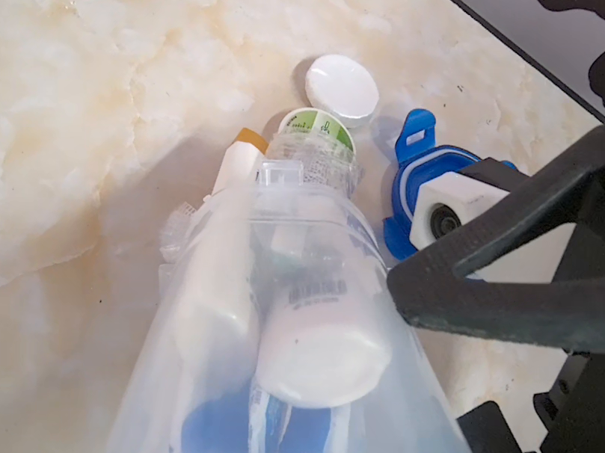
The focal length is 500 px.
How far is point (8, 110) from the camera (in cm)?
23.9
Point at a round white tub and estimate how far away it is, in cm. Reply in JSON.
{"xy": [342, 88], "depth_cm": 31.3}
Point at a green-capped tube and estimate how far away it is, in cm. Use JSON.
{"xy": [312, 133], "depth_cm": 26.7}
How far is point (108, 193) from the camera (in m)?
0.239
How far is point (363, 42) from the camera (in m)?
0.344
